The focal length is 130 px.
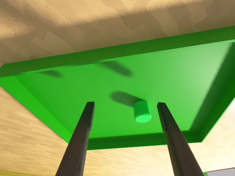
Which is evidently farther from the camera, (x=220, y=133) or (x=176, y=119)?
(x=220, y=133)

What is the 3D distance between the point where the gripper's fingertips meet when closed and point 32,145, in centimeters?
30.2

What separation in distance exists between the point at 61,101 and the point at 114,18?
0.134 meters

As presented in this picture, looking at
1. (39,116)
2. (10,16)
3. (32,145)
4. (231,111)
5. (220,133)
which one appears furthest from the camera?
(32,145)

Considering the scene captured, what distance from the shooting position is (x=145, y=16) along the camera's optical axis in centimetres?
10.8

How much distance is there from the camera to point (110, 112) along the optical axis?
20.5 centimetres

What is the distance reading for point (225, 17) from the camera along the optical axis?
109 millimetres

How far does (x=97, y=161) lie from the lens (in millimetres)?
411

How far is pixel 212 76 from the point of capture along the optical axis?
0.500 feet

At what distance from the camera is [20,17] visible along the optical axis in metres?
0.108

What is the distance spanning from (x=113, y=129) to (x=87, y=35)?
185 mm

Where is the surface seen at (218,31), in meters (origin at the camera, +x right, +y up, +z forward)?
(0.088, 0.050, 0.113)

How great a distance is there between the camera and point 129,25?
113 mm

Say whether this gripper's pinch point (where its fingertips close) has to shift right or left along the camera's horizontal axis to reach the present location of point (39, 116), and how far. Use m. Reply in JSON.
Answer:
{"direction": "left", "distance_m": 0.120}

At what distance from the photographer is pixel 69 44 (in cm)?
12.5

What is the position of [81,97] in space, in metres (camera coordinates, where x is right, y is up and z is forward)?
(-0.050, -0.012, 0.178)

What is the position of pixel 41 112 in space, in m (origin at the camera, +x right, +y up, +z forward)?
(-0.110, -0.035, 0.186)

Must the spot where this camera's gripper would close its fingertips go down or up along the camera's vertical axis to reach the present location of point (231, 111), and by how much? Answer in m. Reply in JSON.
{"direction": "down", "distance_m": 0.021}

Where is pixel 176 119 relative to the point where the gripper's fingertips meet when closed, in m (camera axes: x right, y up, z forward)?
(0.093, -0.036, 0.074)

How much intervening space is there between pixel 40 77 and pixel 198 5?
0.565 ft

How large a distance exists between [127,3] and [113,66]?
60mm

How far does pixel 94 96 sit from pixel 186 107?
0.140 m

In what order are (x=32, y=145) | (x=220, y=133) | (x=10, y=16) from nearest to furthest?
1. (x=10, y=16)
2. (x=220, y=133)
3. (x=32, y=145)

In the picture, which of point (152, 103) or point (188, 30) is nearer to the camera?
point (188, 30)

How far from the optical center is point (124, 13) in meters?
0.107

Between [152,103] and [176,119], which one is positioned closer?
[152,103]

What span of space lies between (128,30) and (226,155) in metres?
0.478
